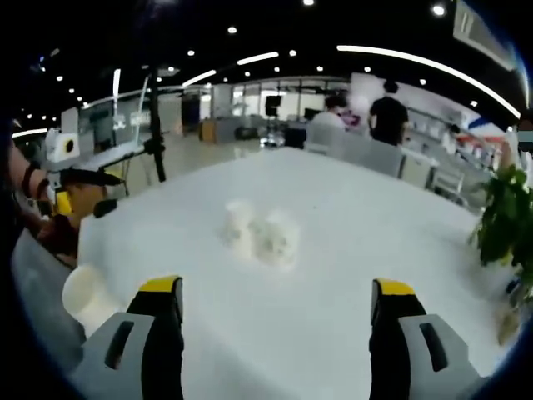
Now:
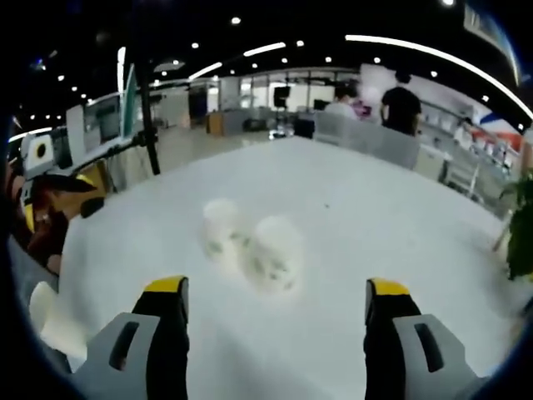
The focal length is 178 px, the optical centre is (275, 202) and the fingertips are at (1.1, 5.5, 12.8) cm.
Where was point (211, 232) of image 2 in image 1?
[234, 221]
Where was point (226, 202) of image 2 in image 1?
[238, 201]
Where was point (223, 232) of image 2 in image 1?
[243, 222]
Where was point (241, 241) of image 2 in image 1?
[254, 229]
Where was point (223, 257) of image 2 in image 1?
[240, 243]
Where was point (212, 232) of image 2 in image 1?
[234, 220]
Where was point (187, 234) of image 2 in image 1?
[205, 228]
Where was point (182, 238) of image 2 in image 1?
[201, 232]
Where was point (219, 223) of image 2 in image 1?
[240, 214]
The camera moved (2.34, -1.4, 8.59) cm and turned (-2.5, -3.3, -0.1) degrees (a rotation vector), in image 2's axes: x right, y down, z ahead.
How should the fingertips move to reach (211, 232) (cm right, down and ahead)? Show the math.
Same point in image 1: (234, 221)
Lens distortion: small
Without the rotation = (234, 221) rotated by (2.5, 3.3, 0.1) degrees = (245, 213)
Disparity in x = 245 - 211 = 34 px
Pixels from centre = 245 - 275 = -30 px
Depth = (focal length * move right - pixels from centre * move ahead) / disparity = (178 * 2.34 - (-30) * 8.59) / 34 = (416.52 - (-257.7)) / 34 = 674.22 / 34 = 19.8 cm
Right of the camera ≈ -7.5 cm
Down from the camera ≈ 3.6 cm
Offset = (right, down, depth) - fingertips = (-7.5, 3.6, 19.8) - (1.1, 5.5, 12.8) = (-8.6, -1.9, 7.0) cm
Between the fingers? no
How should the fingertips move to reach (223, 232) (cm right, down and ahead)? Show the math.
Same point in image 1: (243, 222)
Lens distortion: small
Without the rotation = (243, 222) rotated by (2.5, 3.3, 0.1) degrees = (254, 214)
Disparity in x = 254 - 223 = 31 px
Pixels from centre = 254 - 275 = -21 px
Depth = (focal length * move right - pixels from centre * move ahead) / disparity = (178 * 2.34 - (-21) * 8.59) / 31 = (416.52 - (-180.39)) / 31 = 596.91 / 31 = 19.3 cm
Right of the camera ≈ -5.8 cm
Down from the camera ≈ 3.4 cm
Offset = (right, down, depth) - fingertips = (-5.8, 3.4, 19.3) - (1.1, 5.5, 12.8) = (-6.9, -2.1, 6.5) cm
Between the fingers? no
